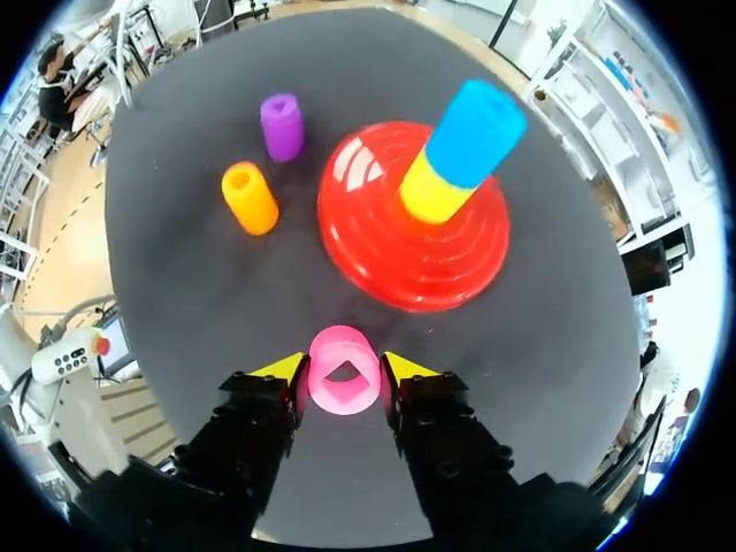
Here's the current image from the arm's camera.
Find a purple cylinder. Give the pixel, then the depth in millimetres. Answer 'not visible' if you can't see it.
282,125, 160 mm
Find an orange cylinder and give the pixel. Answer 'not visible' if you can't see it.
250,196
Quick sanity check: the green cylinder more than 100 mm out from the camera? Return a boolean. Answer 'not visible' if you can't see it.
not visible
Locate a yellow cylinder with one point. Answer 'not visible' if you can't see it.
431,193
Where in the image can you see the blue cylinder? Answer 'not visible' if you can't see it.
474,129
